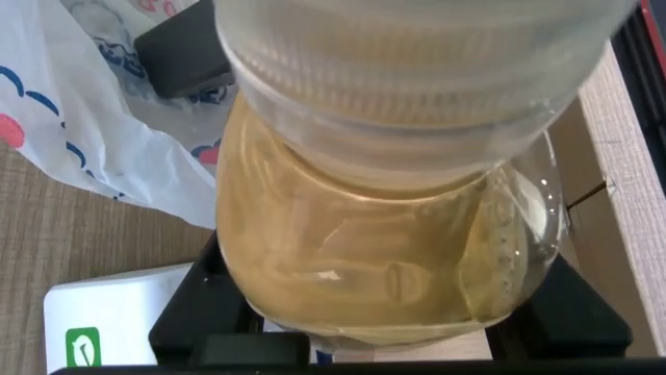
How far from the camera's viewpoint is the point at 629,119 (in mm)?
271

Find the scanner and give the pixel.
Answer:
(104, 323)

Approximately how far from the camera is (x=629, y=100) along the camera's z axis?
0.270 meters

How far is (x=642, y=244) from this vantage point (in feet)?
0.849

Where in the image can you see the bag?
(83, 135)

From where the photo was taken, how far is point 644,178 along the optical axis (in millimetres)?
263

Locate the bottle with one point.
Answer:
(395, 208)

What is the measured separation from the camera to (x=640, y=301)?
25.4cm

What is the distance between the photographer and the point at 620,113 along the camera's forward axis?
0.266m

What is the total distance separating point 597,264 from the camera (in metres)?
0.288
